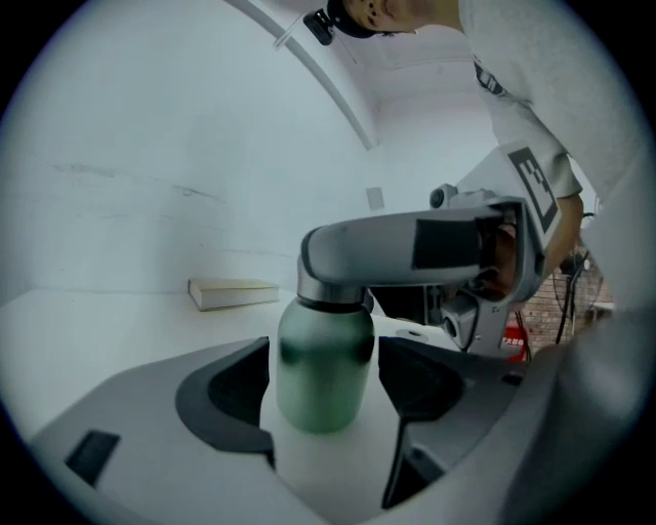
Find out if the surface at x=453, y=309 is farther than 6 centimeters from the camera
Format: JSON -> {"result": true}
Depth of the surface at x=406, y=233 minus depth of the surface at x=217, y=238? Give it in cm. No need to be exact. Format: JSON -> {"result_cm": -36}
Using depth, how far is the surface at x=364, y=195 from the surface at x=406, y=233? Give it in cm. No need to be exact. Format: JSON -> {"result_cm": 153}
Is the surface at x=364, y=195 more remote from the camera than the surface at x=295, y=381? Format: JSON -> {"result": true}
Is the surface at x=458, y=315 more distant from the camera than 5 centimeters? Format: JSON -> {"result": true}
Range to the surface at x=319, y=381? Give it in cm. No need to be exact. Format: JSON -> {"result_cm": 6}
